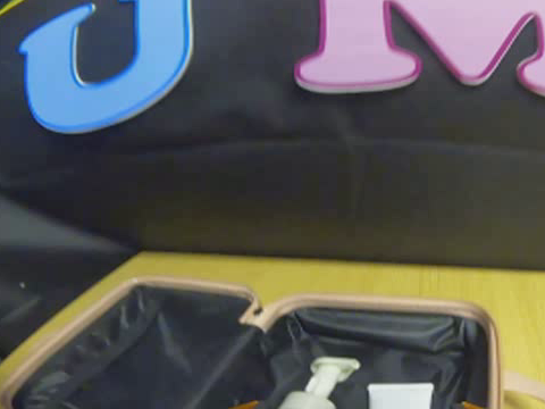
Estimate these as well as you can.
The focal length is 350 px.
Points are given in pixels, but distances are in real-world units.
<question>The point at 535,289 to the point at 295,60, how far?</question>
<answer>42.8 cm</answer>
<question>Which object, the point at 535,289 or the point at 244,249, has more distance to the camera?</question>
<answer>the point at 244,249</answer>
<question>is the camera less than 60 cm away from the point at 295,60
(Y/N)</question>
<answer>Y</answer>
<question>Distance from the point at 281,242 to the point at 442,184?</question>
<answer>24.8 cm</answer>
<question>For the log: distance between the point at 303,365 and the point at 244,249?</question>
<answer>27.2 cm</answer>
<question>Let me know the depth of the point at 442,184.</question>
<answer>35.5 cm</answer>
